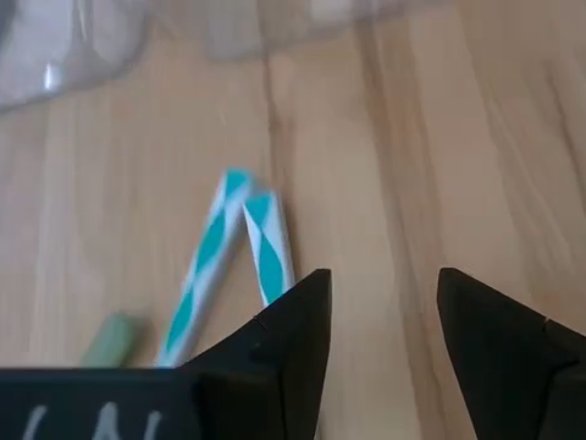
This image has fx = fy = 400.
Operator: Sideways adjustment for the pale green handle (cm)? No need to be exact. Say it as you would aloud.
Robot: left by twelve centimetres
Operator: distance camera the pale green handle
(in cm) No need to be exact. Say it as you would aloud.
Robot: seventeen centimetres
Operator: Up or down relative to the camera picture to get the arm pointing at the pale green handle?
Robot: down
